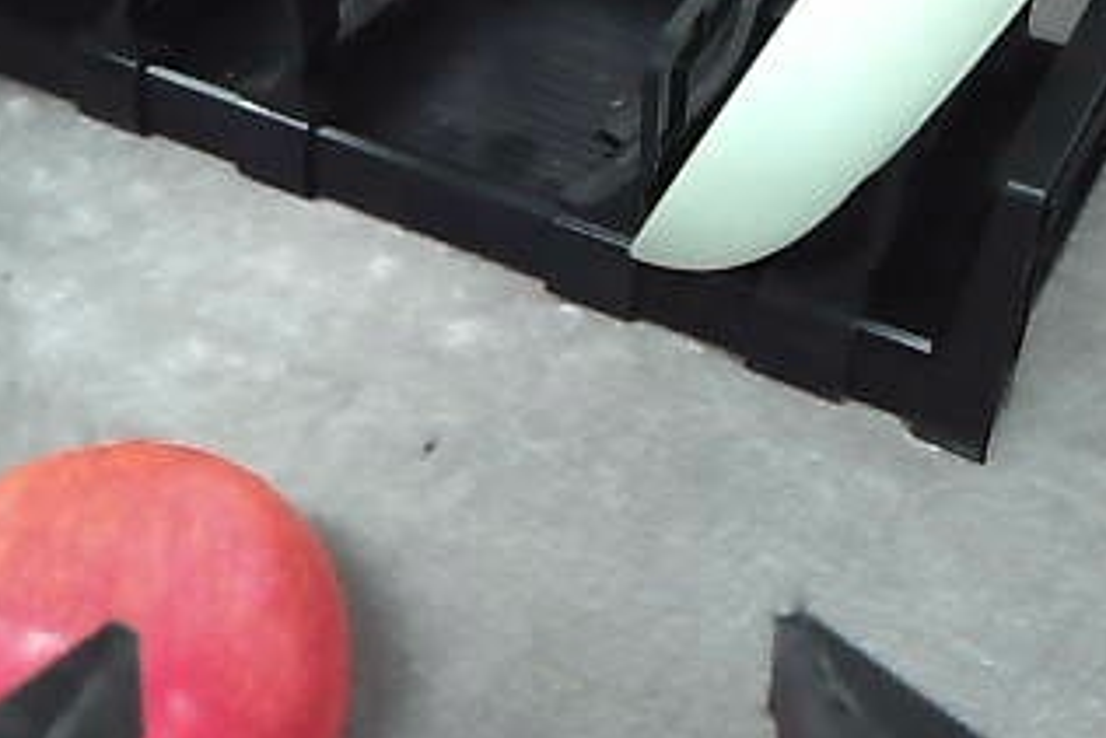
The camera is 28 cm above the table.
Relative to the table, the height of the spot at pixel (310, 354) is 0 cm.
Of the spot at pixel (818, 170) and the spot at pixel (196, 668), the spot at pixel (818, 170) is higher.
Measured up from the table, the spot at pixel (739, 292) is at 2 cm.
